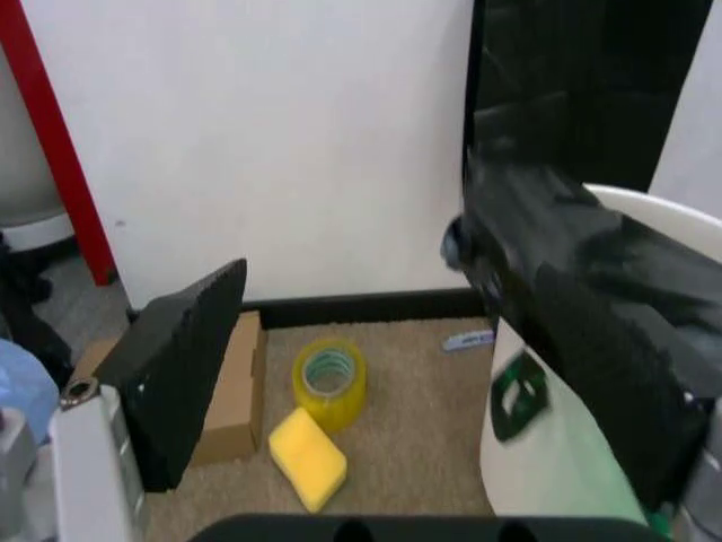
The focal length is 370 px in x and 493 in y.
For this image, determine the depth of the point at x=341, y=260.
The point at x=341, y=260 sits about 679 millimetres away.
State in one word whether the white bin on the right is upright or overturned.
Upright
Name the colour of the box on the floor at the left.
Light brown
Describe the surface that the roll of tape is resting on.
A greyish-brown carpeted floor
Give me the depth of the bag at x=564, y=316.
Its depth is about 104 millimetres.
